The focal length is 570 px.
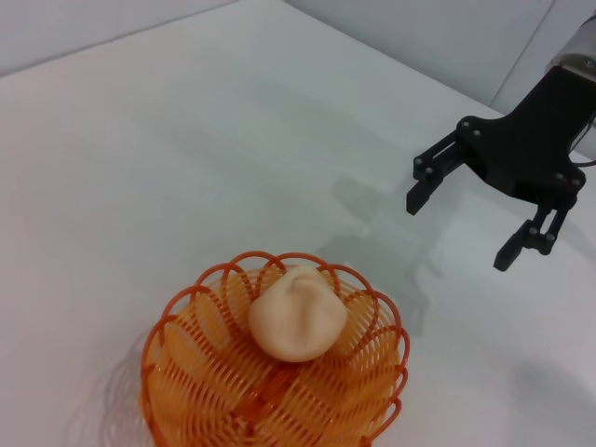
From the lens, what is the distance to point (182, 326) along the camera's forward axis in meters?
0.367

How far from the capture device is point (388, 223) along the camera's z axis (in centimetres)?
54.4

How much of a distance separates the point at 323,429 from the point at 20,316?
19.1cm

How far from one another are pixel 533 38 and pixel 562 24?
0.136 feet

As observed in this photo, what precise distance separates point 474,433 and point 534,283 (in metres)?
0.222

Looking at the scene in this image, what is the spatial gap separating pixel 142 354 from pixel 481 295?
309 millimetres

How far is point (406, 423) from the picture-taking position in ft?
1.222

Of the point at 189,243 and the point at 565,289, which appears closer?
the point at 189,243

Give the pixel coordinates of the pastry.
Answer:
[298, 316]

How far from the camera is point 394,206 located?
57.2 cm

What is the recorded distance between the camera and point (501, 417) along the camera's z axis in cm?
40.8

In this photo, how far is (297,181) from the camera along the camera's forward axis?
1.778 feet

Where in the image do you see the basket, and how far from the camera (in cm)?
(206, 373), 35.5 cm

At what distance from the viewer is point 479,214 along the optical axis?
2.042 ft

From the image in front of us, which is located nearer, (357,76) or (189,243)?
(189,243)

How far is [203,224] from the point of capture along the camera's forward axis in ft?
1.459

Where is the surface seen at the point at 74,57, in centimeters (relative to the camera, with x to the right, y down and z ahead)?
(-21.2, -16.5, 55.8)

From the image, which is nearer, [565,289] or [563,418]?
[563,418]

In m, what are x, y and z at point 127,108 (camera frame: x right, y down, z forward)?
(-0.152, -0.109, 0.527)
